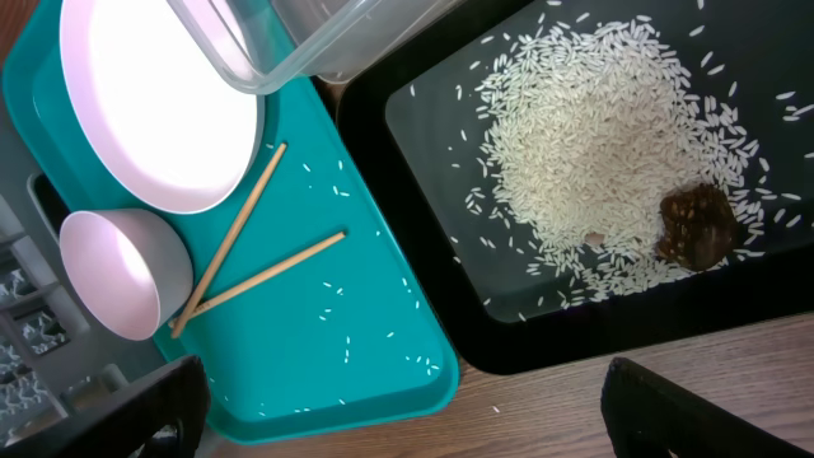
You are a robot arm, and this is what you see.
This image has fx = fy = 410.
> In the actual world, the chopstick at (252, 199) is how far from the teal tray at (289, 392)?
Roughly 7.2 inches.
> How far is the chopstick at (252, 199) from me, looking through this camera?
It's about 12.2 inches away.
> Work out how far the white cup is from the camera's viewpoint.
The camera is 12.6 inches from the white cup.
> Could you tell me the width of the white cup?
Looks like 4.5 inches.
